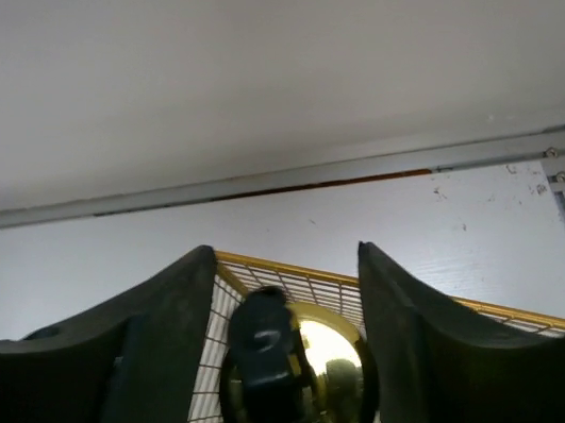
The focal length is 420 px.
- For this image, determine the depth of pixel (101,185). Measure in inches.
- 18.1 in.
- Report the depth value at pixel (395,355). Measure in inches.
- 3.6 in.
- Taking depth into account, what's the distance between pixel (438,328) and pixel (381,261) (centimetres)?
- 4.8 cm.
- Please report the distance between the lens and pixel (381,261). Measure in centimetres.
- 12.0 cm.
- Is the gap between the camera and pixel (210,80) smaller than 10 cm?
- No.
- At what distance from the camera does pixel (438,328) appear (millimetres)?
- 73 mm.
